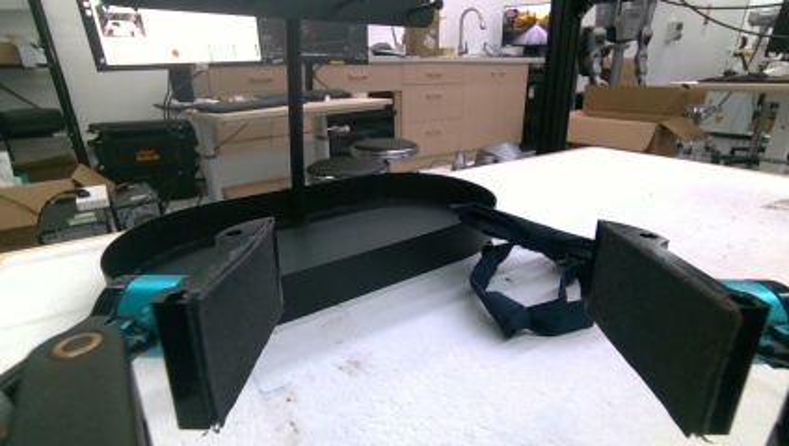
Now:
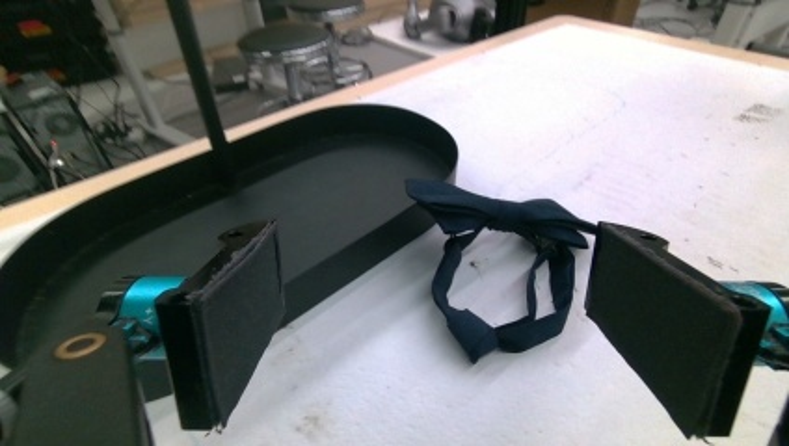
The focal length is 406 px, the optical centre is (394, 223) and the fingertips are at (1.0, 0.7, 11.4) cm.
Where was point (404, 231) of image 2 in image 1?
[447, 254]
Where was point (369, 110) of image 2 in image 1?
[422, 179]
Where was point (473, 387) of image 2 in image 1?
[506, 355]
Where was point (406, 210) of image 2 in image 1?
[446, 229]
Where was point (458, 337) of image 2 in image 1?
[492, 312]
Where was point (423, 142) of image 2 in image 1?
[465, 200]
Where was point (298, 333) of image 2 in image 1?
[347, 310]
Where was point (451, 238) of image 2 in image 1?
[488, 245]
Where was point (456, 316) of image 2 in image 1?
[491, 298]
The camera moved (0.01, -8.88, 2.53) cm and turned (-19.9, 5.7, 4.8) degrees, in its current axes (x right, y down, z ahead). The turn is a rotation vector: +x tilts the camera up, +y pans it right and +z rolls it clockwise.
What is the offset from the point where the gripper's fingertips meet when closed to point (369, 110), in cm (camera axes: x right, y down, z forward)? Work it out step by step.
In image 1: (422, 179)
Lens distortion: small
With the camera's turn undone = (422, 179) rotated by (19.9, -5.7, -4.8) degrees = (371, 24)
Disparity in y = 24 - 110 = -86 px
Pixels from centre = 24 - 223 = -199 px
Depth = (focal length × move down - pixels from centre × move ahead) / disparity = (406 × (-8.88) - (-199) × 2.53) / (-86) = (-3605.28 - (-503.47)) / (-86) = -3101.81 / (-86) = 36.1 cm
Right of the camera = (x - centre x) × depth / focal length = (369 - 394) × 36.1 / 406 = -2.2 cm
Down from the camera = (y - centre y) × depth / focal length = (110 - 223) × 36.1 / 406 = -10.0 cm
From the fingertips = (right, down, depth) - fingertips = (-2.2, -10.0, 36.1) - (1.0, 0.7, 11.4) = (-3.2, -10.7, 24.7) cm
Would the fingertips close on that exact spot? no
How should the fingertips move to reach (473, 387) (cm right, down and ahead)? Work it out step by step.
In image 1: (506, 355)
Lens distortion: small
With the camera's turn undone = (506, 355) rotated by (19.9, -5.7, -4.8) degrees = (463, 201)
Disparity in y = 201 - 387 = -186 px
Pixels from centre = 201 - 223 = -22 px
Depth = (focal length × move down - pixels from centre × move ahead) / disparity = (406 × (-8.88) - (-22) × 2.53) / (-186) = (-3605.28 - (-55.66)) / (-186) = -3549.62 / (-186) = 19.1 cm
Right of the camera = (x - centre x) × depth / focal length = (473 - 394) × 19.1 / 406 = 3.7 cm
Down from the camera = (y - centre y) × depth / focal length = (387 - 223) × 19.1 / 406 = 7.7 cm
From the fingertips = (right, down, depth) - fingertips = (3.7, 7.7, 19.1) - (1.0, 0.7, 11.4) = (2.7, 7.0, 7.7) cm
Would the fingertips close on that exact spot? no
